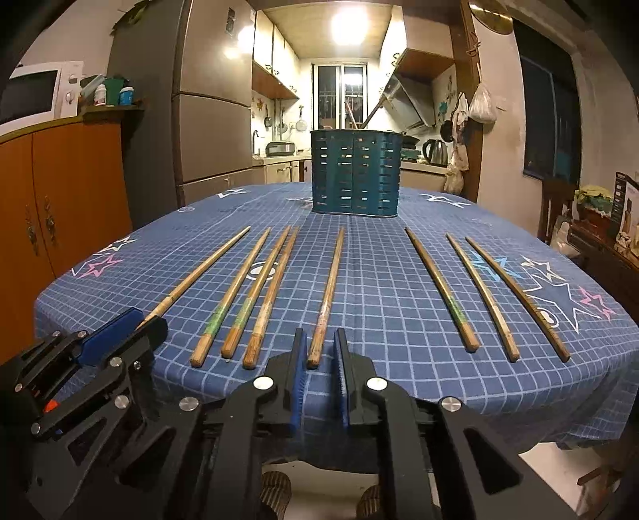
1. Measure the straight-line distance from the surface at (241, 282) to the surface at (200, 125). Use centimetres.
89 centimetres.
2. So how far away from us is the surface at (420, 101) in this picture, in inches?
66 inches.
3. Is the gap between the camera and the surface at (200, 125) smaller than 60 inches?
Yes.
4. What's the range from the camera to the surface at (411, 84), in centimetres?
161 centimetres.
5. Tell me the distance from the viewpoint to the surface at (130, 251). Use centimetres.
28 centimetres.
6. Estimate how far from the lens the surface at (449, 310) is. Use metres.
0.16 metres.
